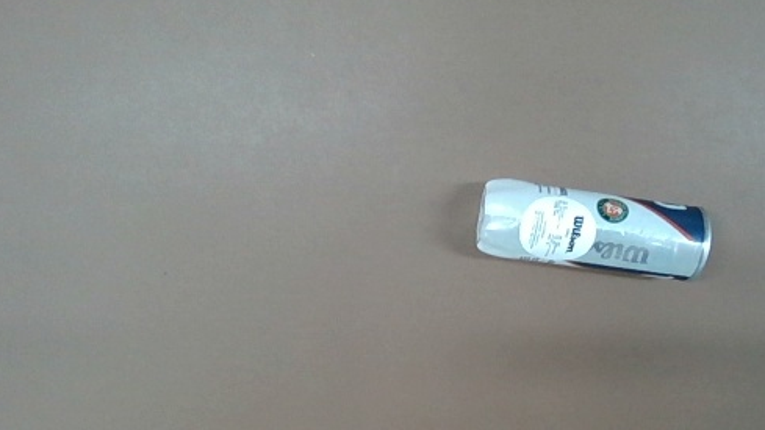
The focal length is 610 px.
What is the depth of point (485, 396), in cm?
66.3
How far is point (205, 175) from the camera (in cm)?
61.8
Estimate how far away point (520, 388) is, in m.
0.661
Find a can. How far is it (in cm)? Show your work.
Pixel: (543, 224)
Opposite edges: (479, 214), (709, 248)
Size in pixels = √((709 - 479)² + (248 - 214)²) = 232 px
Actual size ≈ 21.8 cm
Depth = focal length · actual size / size in pixels = 610 · 21.8 / 232 = 57.3 cm
